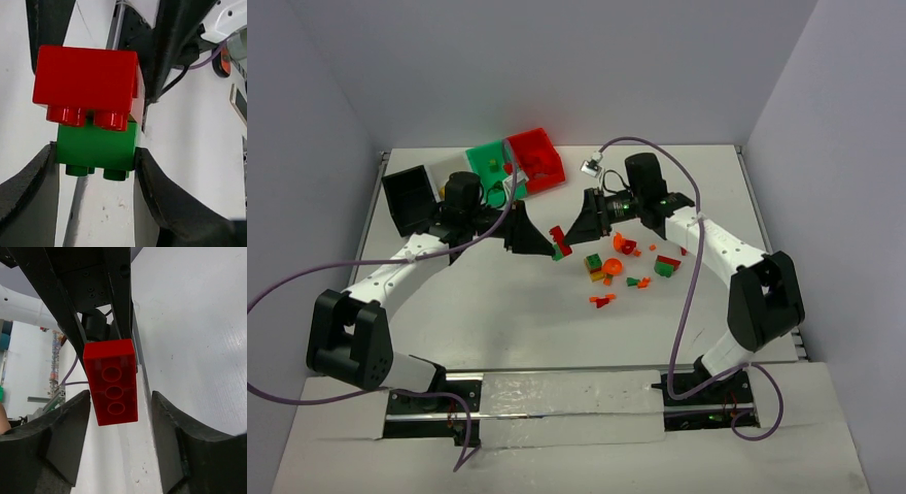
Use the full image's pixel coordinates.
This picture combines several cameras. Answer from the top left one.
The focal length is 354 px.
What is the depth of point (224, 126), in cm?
85.4
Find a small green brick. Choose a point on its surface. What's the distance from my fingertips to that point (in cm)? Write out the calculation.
Where the fingertips would meet: at (97, 153), depth ≈ 14.9 cm
Small green brick: at (95, 149), depth ≈ 13.1 cm
Forward = object depth - fingertip depth = 13.1 - 14.9 = -1.8 cm
Right of the fingertips ≈ 0.0 cm
Down from the fingertips ≈ -0.4 cm
Distance = √(forward² + right² + down²) = √((-1.8)² + 0.0² + (-0.4)²) = 1.8 cm
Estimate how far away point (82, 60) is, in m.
0.109
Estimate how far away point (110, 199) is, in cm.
47.3
